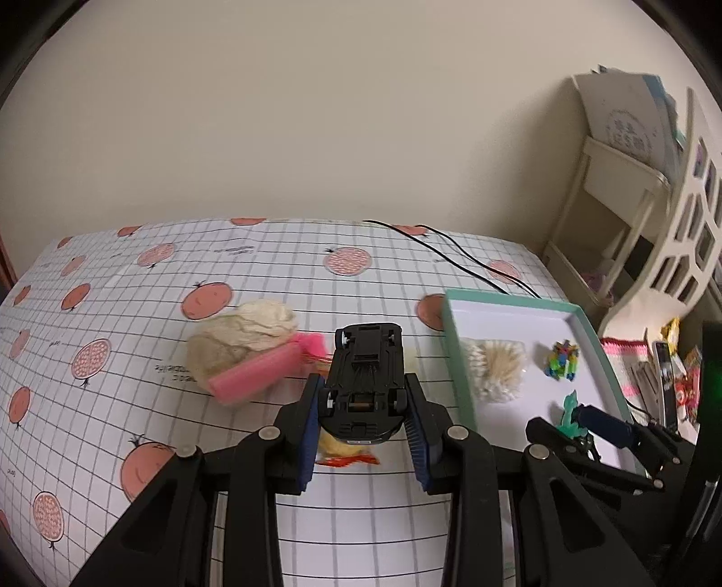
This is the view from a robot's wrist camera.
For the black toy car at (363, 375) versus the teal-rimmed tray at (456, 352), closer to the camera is the black toy car.
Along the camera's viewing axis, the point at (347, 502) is 172 millimeters out.
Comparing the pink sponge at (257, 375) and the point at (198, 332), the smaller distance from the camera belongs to the pink sponge at (257, 375).
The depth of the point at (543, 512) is 41 millimeters.
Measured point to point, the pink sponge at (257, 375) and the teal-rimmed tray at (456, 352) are 184 millimeters apart.
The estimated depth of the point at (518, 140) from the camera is 390 millimeters.
